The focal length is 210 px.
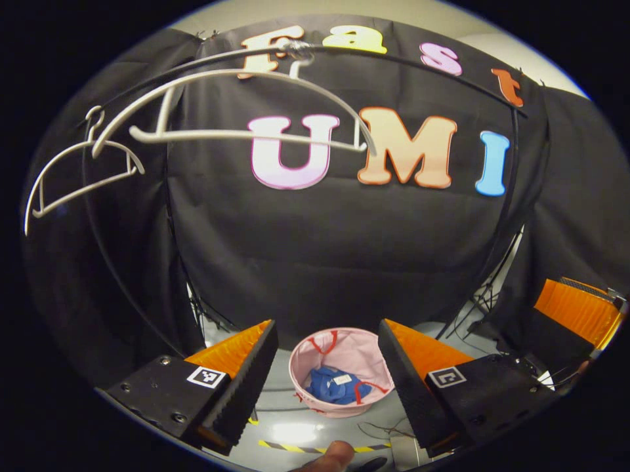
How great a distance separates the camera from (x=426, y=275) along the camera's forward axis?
27.96 inches

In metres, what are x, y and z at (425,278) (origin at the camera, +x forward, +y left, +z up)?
(0.716, -0.427, -0.186)

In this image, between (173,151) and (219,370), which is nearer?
(219,370)

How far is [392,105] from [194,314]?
140.6 cm

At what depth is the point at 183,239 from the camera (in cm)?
77.2

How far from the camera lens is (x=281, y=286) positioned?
839 mm

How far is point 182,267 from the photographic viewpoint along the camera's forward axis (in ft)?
2.683

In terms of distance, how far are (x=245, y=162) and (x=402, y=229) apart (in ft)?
1.997

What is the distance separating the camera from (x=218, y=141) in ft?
2.092

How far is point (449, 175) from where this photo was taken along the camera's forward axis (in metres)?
0.578

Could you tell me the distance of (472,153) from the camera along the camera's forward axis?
52.6 centimetres

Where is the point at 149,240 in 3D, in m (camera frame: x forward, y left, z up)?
(0.627, 0.644, -0.017)

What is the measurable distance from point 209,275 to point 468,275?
108.7 cm

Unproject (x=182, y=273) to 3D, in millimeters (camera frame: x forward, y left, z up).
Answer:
(824, 624, -190)

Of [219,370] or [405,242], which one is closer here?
[219,370]

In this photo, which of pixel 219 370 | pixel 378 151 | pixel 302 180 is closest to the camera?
pixel 219 370

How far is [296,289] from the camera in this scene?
839 millimetres

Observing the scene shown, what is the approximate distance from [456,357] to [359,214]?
0.642 m

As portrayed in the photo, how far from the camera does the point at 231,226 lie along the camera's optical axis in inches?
29.55

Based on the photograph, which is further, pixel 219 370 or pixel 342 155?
pixel 342 155

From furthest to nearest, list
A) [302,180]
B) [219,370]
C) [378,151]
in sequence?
[302,180] > [378,151] > [219,370]

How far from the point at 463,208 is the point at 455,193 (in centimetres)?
6.9

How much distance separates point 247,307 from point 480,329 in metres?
1.481
